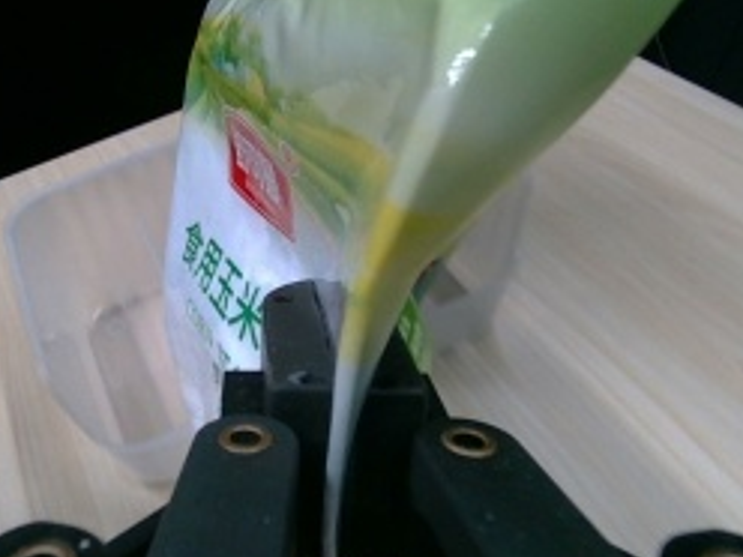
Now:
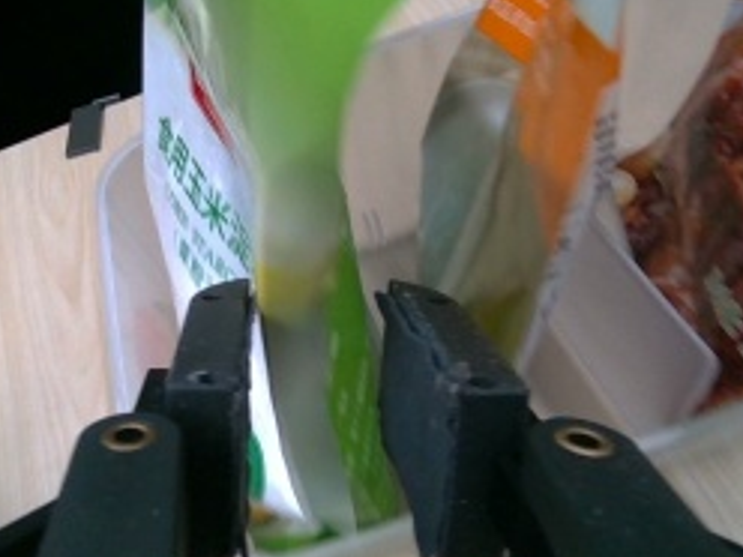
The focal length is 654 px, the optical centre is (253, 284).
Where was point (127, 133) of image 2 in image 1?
[5, 204]
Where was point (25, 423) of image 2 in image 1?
out of view
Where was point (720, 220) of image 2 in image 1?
hidden
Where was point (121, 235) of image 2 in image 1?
[23, 259]
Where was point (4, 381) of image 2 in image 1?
out of view
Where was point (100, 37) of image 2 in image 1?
out of view
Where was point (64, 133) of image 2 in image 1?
out of view
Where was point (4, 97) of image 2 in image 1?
out of view
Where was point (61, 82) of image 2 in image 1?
out of view
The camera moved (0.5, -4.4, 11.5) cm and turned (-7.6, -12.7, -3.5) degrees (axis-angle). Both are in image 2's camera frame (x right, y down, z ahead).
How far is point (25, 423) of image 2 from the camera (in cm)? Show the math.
Same point in image 1: out of view, so can't triangulate
Depth ≈ 28.7 cm
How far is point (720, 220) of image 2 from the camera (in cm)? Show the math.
Same point in image 1: hidden, so can't triangulate
Depth ≈ 19.5 cm
